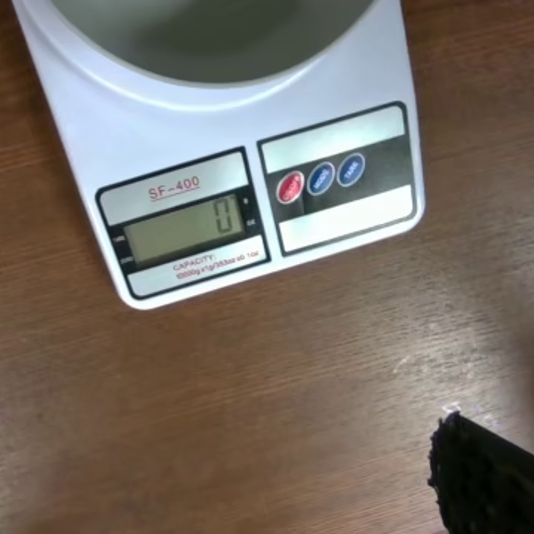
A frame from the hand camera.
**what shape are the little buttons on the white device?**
round or oval

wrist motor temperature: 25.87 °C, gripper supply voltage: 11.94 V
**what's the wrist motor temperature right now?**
the wrist motor is at 25.87 °C.

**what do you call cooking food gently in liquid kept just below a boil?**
simmering

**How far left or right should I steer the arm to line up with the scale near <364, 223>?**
Estimate: 7.1 cm right.

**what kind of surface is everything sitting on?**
it's a brown surface with a wood grain look.

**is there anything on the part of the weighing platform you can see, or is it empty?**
looks empty

